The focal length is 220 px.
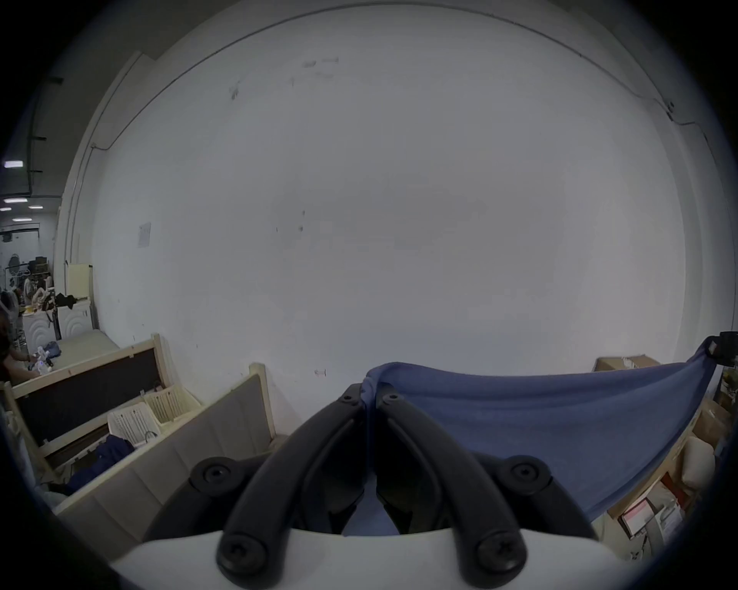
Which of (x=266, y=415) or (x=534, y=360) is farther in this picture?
(x=266, y=415)

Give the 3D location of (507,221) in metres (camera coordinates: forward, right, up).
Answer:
(0.622, 0.469, 0.256)

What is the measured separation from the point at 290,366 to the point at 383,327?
409 mm

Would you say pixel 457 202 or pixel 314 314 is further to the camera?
pixel 314 314

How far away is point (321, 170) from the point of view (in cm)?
70.0

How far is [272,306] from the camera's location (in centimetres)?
79.1

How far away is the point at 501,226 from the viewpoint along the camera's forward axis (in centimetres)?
62.9

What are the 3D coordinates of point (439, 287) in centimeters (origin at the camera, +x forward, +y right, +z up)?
(69.2, 22.9, 2.7)

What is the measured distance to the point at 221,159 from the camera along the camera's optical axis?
2.490ft

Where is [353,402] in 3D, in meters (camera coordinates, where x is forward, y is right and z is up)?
(0.088, -0.007, -0.046)

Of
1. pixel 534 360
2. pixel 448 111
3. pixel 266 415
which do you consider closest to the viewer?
pixel 448 111

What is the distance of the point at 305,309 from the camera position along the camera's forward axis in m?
0.771

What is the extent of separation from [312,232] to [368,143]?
38.5 cm

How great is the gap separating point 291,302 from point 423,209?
1.863 feet

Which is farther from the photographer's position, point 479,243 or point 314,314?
point 314,314

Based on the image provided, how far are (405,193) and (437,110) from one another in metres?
0.380

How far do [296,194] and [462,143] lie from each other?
0.634 metres

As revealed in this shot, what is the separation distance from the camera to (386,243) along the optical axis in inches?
27.56

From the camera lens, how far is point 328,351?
2.550 feet

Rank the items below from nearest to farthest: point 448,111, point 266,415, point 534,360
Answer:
point 448,111 < point 534,360 < point 266,415

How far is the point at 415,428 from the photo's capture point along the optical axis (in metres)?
0.068

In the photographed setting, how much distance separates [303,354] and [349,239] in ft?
1.514

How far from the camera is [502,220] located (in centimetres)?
62.5
